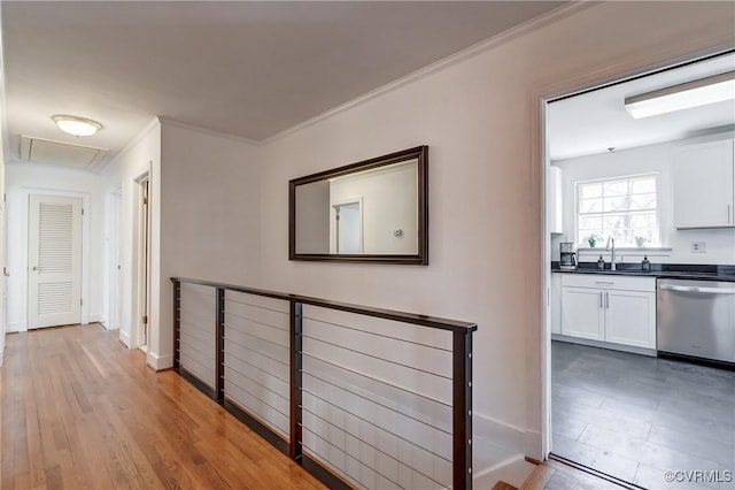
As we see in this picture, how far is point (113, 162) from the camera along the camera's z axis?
5117mm

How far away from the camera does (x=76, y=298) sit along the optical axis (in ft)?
18.1

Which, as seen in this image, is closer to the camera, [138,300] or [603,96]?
[603,96]

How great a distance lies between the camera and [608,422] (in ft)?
7.90

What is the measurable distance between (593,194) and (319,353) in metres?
4.20

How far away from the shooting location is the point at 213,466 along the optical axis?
194 centimetres

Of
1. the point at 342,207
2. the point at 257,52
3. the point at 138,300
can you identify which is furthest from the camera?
the point at 138,300

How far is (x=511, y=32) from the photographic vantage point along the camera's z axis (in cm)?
207

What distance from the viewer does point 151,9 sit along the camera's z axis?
74.5 inches

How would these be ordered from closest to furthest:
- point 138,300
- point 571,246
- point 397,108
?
1. point 397,108
2. point 138,300
3. point 571,246

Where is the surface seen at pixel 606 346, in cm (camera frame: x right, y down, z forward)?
(282, 120, 421)

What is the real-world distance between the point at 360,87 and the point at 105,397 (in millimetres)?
3173

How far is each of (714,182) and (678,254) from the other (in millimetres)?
879

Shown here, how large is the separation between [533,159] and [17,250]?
6.59 m

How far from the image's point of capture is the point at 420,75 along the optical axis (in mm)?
2584

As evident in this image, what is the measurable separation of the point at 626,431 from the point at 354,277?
2.18 metres

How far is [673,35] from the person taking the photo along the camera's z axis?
158 cm

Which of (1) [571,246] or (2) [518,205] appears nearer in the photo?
(2) [518,205]

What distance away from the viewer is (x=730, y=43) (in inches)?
57.8

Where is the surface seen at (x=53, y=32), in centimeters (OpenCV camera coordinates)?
(-184, -124, 209)

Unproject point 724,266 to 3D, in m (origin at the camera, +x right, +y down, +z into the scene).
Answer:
(3.85, 0.23, 3.86)

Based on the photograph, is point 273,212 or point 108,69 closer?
point 108,69

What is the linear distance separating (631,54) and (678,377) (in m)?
3.01
